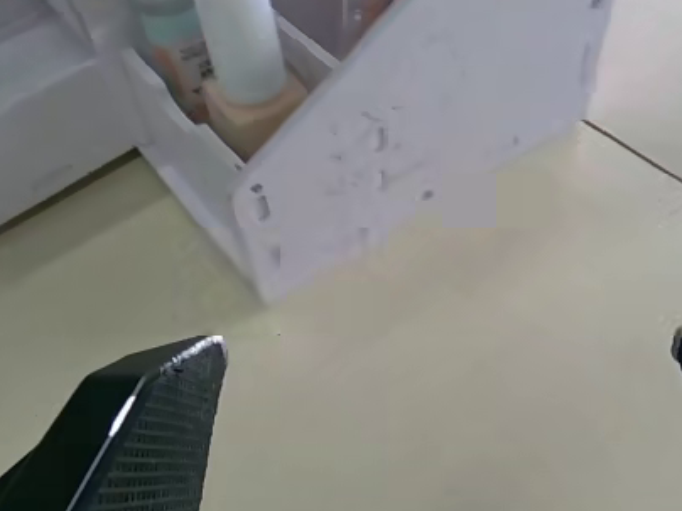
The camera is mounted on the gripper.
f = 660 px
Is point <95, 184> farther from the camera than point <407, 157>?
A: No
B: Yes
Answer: B
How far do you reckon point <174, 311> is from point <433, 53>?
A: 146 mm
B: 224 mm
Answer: A
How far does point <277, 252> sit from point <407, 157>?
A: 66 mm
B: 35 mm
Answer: A
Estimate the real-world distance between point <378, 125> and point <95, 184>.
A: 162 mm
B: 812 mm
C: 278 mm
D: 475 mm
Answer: A
